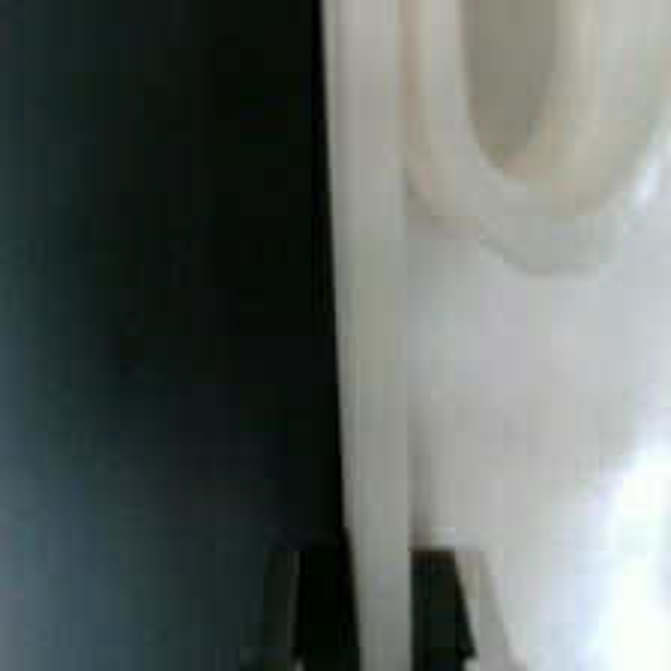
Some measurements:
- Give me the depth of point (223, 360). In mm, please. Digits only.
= 100
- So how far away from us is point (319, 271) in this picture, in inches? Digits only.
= 3.9
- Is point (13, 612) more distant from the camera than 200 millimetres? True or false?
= false
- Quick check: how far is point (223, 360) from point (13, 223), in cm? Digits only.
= 3.9
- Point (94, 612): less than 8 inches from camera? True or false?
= true
